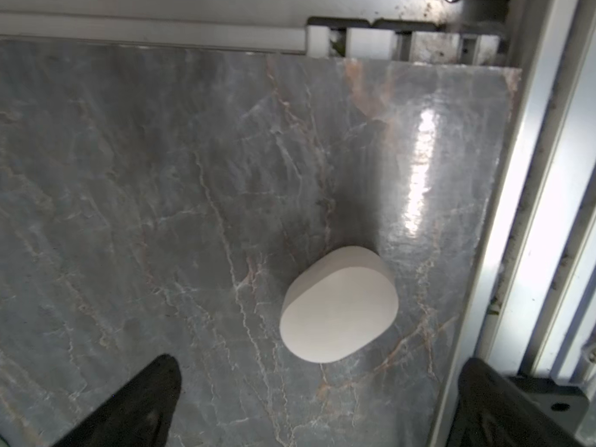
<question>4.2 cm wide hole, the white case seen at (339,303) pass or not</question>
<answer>No.</answer>
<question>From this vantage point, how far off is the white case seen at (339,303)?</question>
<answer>That's 13.3 cm.</answer>
